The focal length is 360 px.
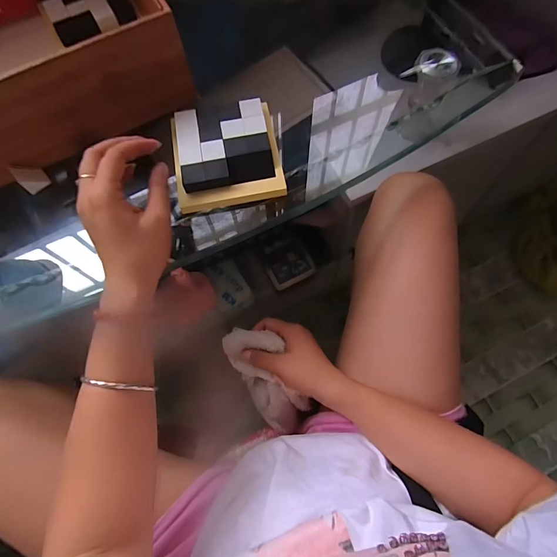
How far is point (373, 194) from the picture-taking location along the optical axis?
1.565 feet

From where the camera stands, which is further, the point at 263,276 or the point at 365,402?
the point at 263,276

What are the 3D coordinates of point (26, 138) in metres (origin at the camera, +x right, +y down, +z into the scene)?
(-0.250, -0.138, 0.353)

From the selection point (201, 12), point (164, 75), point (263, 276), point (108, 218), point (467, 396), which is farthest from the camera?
point (467, 396)

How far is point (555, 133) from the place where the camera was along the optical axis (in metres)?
1.00

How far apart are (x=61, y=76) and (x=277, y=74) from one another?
1.008 ft

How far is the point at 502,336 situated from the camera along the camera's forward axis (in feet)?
3.10

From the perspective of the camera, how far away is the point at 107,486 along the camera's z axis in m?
0.28

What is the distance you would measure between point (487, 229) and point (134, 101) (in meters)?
1.05

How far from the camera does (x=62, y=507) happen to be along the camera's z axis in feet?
0.88

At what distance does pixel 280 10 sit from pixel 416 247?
450 mm

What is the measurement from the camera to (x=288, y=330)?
42.4 centimetres

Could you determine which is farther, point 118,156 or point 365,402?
point 365,402

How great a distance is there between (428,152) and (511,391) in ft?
2.25

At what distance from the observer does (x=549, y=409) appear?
86.2 centimetres

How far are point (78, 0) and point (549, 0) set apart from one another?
2.272ft

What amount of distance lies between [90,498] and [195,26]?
0.60 m

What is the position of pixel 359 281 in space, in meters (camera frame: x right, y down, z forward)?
(0.105, 0.004, 0.464)

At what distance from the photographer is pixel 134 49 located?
0.34m

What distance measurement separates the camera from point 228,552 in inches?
12.99

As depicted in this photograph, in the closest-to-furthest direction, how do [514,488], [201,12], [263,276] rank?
1. [514,488]
2. [201,12]
3. [263,276]

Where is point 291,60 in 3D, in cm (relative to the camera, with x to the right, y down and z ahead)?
(1.9, -33.2, 54.2)

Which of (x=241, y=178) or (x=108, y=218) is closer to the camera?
(x=108, y=218)
